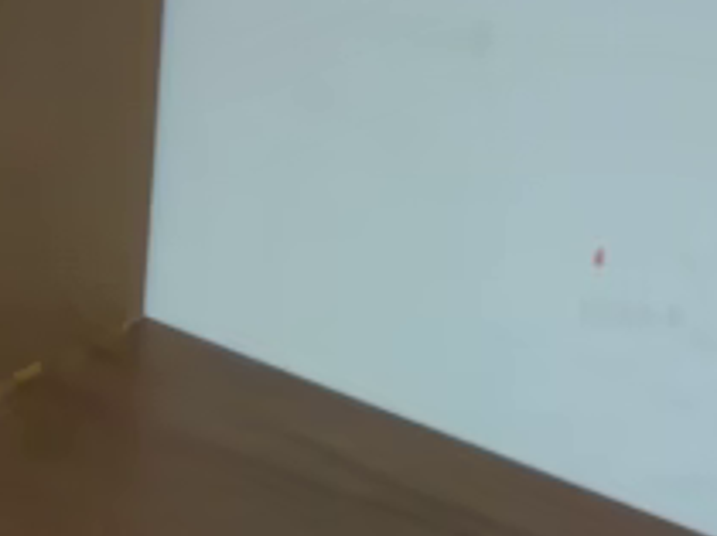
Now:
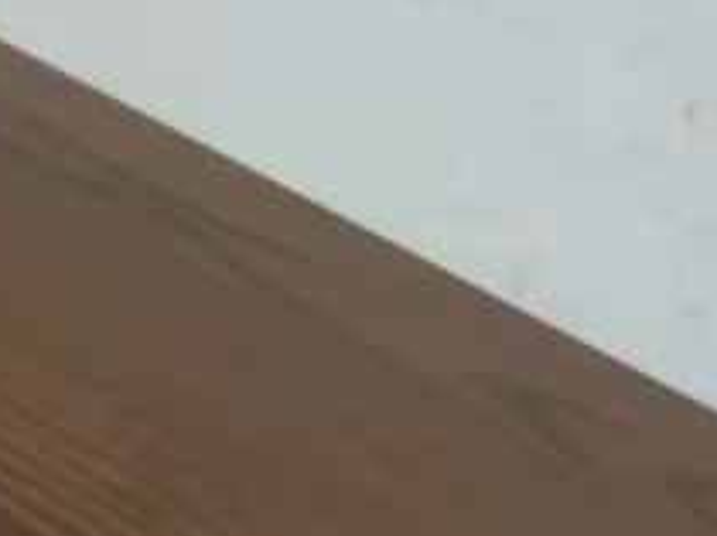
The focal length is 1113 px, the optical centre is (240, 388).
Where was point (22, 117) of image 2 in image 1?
[324, 452]
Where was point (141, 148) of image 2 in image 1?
[418, 458]
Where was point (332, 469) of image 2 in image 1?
out of view
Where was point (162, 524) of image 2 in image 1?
out of view
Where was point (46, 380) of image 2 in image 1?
out of view
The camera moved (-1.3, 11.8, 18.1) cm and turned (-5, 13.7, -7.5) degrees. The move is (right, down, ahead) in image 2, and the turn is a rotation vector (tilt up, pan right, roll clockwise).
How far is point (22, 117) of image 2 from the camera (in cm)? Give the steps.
Same point in image 1: (324, 452)
Lens distortion: small
Corrected for the turn = (324, 452) rotated by (5, -13.7, 7.5) degrees = (54, 348)
Disparity in y = 348 − 117 = 231 px
Pixels from centre = 348 − 388 = -40 px
Depth = (focal length × move down − pixels from centre × move ahead) / disparity = (1113 × 11.8 − (-40) × 18.1) / 231 = (13133.4 − (-724)) / 231 = 13857.4 / 231 = 60.0 cm
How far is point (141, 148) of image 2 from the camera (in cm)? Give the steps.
Same point in image 1: (418, 458)
Lens distortion: small
Corrected for the turn = (418, 458) rotated by (5, -13.7, 7.5) degrees = (146, 365)
Disparity in y = 365 − 148 = 217 px
Pixels from centre = 365 − 388 = -23 px
Depth = (focal length × move down − pixels from centre × move ahead) / disparity = (1113 × 11.8 − (-23) × 18.1) / 217 = (13133.4 − (-416.3)) / 217 = 13549.7 / 217 = 62.4 cm
